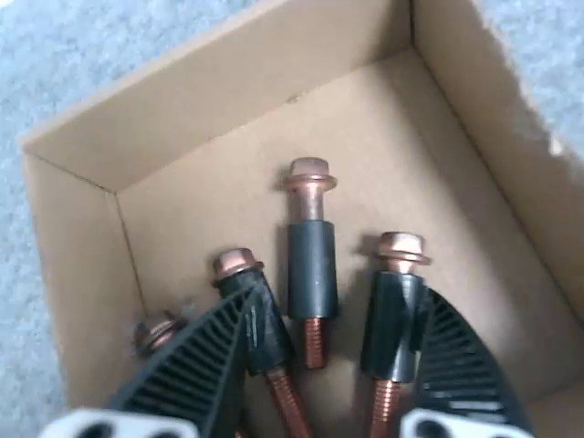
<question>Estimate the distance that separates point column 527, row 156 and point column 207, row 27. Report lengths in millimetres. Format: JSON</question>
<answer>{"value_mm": 159}</answer>
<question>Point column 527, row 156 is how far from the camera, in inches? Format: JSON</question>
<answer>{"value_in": 4.7}</answer>
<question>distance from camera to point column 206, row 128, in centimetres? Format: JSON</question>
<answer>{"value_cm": 17.5}</answer>
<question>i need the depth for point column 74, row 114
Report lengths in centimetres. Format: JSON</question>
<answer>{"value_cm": 14.3}</answer>
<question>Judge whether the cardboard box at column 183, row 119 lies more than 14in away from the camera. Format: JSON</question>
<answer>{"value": false}</answer>
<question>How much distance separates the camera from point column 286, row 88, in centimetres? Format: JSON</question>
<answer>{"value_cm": 17.1}</answer>
